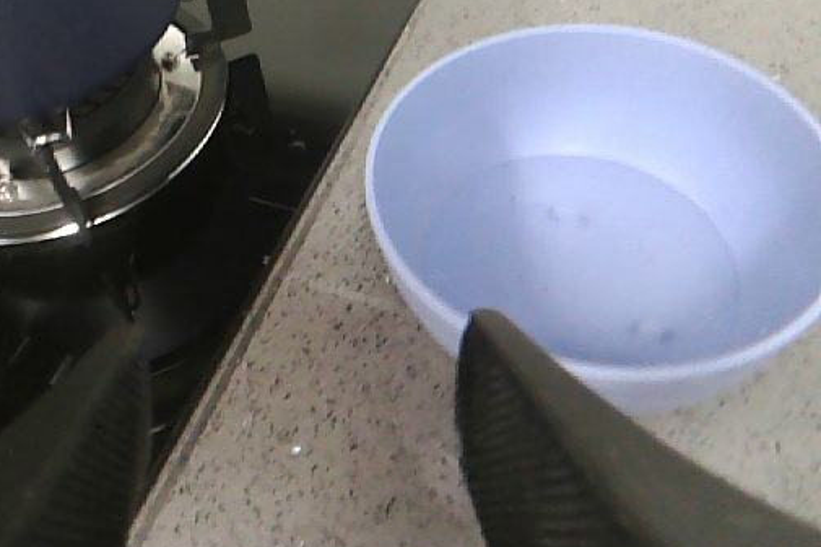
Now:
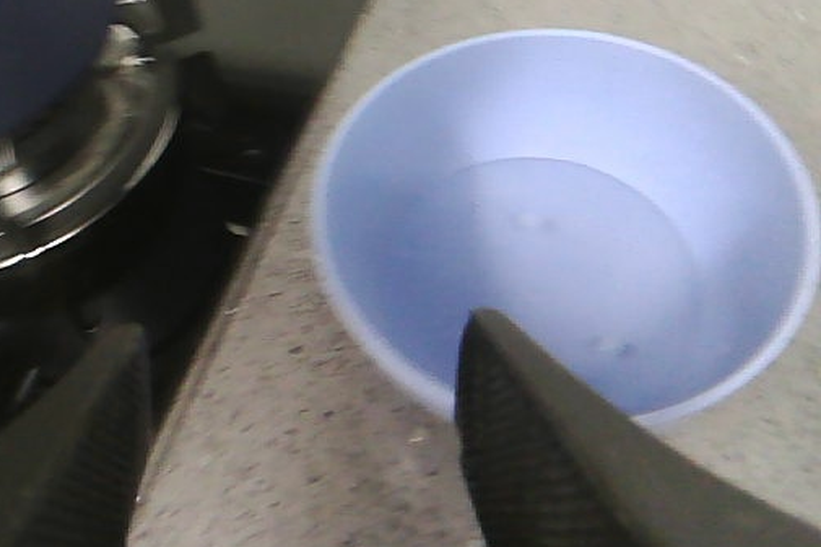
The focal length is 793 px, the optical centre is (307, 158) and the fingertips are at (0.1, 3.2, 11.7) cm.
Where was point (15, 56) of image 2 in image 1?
[86, 26]
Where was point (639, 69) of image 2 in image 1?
[677, 64]
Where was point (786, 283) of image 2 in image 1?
out of view
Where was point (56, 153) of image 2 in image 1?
[107, 137]
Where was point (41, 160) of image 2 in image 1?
[93, 142]
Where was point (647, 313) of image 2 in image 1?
[686, 300]
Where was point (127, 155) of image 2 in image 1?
[177, 140]
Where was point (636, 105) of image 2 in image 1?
[673, 102]
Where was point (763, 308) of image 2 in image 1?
[802, 287]
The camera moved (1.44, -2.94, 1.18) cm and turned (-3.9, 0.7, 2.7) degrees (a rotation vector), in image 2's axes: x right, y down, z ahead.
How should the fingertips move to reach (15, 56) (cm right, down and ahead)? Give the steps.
Same point in image 1: (86, 26)
Lens distortion: small
Corrected for the turn = (86, 26) rotated by (3.9, -0.7, -2.7) degrees = (65, -20)
Parallax in y = -20 − 56 = -76 px
Pixels from centre = -20 − 158 = -178 px
Depth = (focal length × move down − pixels from centre × move ahead) ÷ parallax = (793 × (-2.94) − (-178) × 1.18) ÷ (-76) = (-2331.42 − (-210.04)) ÷ (-76) = -2121.38 ÷ (-76) = 27.9 cm
Right of the camera = (x − centre x) × depth ÷ focal length = (15 − 307) × 27.9 ÷ 793 = -10.3 cm
Down from the camera = (y − centre y) × depth ÷ focal length = (56 − 158) × 27.9 ÷ 793 = -3.6 cm
Offset = (right, down, depth) − fingertips = (-10.3, -3.6, 27.9) − (0.1, 3.2, 11.7) = (-10.4, -6.8, 16.2) cm
Would closing now pinch that exact spot? no
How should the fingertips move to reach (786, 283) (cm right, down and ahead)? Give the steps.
Same point in image 1: out of view, so can't triangulate
Depth by eye ≈ 22.3 cm
Right of the camera ≈ 13.3 cm
Down from the camera ≈ 3.5 cm
Offset = (right, down, depth) − fingertips = (13.3, 3.5, 22.3) − (0.1, 3.2, 11.7) = (13.2, 0.3, 10.6) cm
Would closing now pinch that exact spot? no
